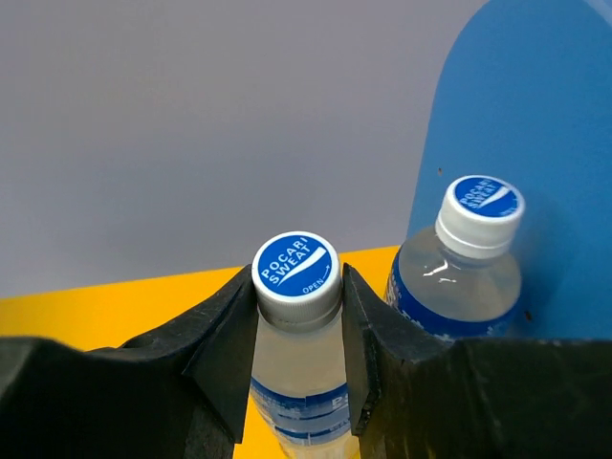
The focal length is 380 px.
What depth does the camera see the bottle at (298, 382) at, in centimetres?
It's about 14.3 cm away.
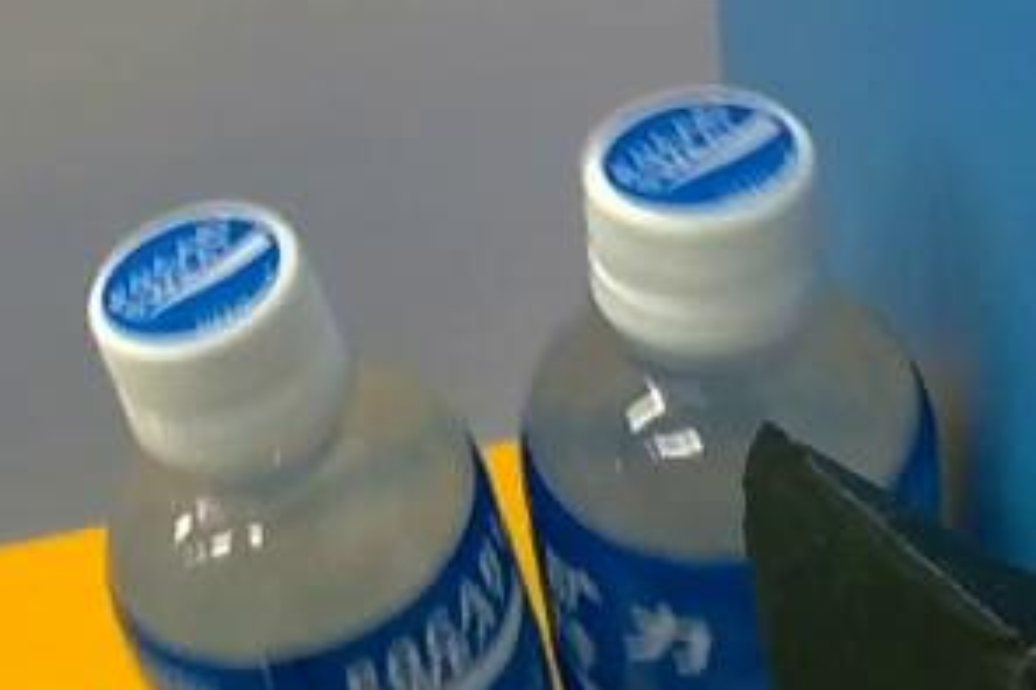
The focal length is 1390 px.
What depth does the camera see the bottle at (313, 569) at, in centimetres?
It's about 19.2 cm away.
